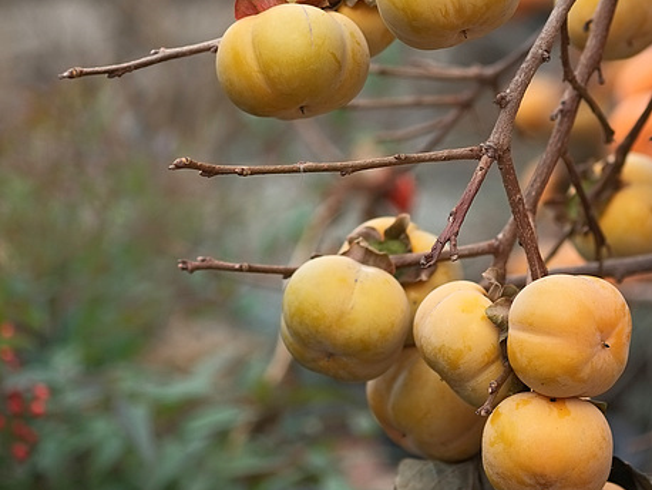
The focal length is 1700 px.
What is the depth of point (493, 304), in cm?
83.5
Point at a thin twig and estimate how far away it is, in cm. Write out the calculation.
Pixel: (323, 165)
Opposite edges: (172, 168), (480, 154)
Apparent size = sqrt((480 - 172)^2 + (168 - 154)^2) = 308 px
True size ≈ 15.1 cm
Depth = focal length * true size / apparent size = 1700 * 15.1 / 308 = 83.3 cm
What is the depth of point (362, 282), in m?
0.87
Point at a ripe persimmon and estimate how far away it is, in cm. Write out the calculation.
Pixel: (547, 450)
Opposite edges: (481, 442), (611, 459)
Apparent size = sqrt((611 - 481)^2 + (459 - 442)^2) = 131 px
True size ≈ 6.2 cm
Depth = focal length * true size / apparent size = 1700 * 6.2 / 131 = 80.5 cm
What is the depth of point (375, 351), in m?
0.87
